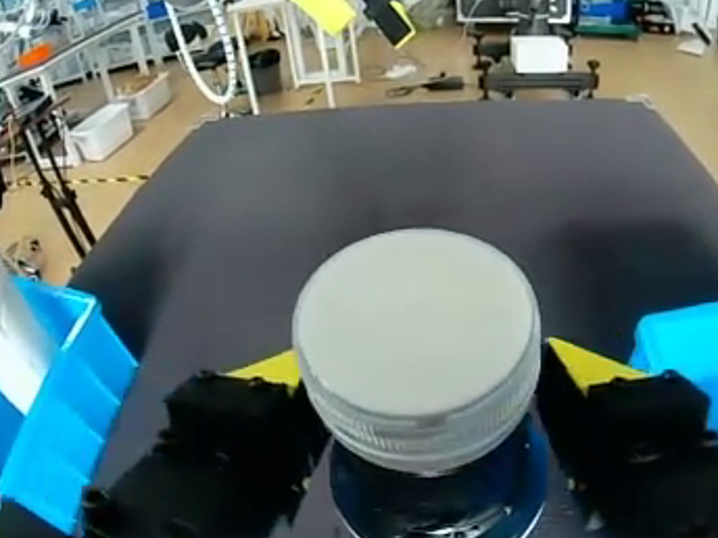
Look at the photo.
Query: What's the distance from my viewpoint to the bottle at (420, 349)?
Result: about 7.2 centimeters
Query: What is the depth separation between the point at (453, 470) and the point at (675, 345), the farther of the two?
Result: about 11.3 centimeters
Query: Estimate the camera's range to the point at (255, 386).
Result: about 9.2 centimeters
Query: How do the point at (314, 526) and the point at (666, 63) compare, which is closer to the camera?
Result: the point at (314, 526)
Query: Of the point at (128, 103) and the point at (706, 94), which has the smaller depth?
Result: the point at (706, 94)
